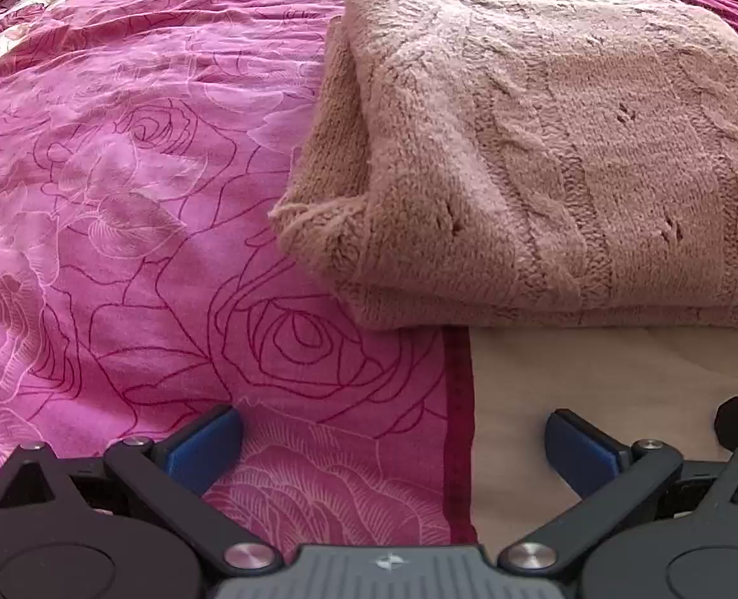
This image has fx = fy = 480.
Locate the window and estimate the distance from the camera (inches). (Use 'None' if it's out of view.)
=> None
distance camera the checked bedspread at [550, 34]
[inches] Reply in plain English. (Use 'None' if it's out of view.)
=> None
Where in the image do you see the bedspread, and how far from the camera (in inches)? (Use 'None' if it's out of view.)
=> [73, 189], 7.8 inches
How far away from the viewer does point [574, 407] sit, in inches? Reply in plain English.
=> Roughly 5.4 inches.
